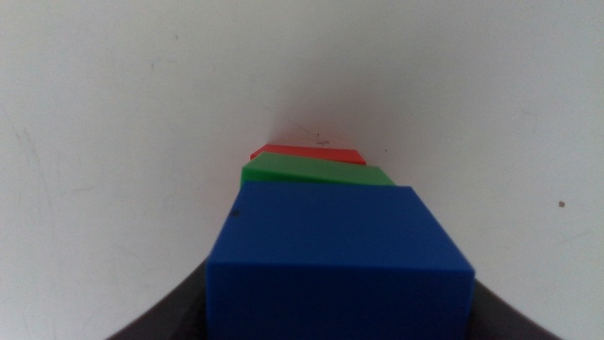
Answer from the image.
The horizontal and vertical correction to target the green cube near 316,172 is 0.002 m left and 0.016 m up.
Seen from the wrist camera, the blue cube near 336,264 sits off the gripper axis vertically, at 0.022 m up.
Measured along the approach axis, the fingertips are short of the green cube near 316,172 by 0.044 m.
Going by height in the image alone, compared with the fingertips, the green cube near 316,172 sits higher.
